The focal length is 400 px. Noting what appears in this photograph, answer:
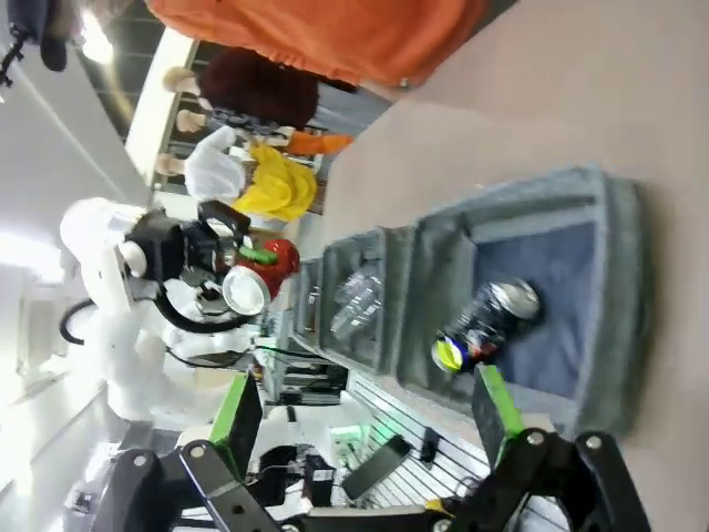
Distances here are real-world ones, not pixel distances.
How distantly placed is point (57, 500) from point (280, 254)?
357.1cm

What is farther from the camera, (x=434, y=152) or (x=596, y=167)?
(x=434, y=152)

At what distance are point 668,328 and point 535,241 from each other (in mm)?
178

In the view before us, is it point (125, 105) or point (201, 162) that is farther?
point (125, 105)

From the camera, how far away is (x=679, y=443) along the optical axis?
20.9 cm

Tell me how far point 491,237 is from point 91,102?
3618 millimetres

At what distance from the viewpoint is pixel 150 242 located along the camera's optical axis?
40.6cm

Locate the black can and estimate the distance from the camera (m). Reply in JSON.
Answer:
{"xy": [486, 320], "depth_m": 0.394}

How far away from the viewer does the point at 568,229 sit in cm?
34.9

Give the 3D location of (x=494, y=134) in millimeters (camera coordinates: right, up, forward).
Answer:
(184, 185, 491)

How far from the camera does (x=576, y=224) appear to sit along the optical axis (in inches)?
13.34

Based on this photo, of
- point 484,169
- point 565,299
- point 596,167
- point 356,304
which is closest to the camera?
point 596,167

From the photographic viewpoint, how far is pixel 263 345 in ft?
8.30

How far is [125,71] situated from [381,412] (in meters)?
4.81

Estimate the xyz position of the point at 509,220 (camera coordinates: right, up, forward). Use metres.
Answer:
(0.171, 0.060, 0.425)

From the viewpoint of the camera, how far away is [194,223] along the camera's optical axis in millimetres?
436

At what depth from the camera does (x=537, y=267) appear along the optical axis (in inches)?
15.23

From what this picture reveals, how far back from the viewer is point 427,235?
1.640 ft
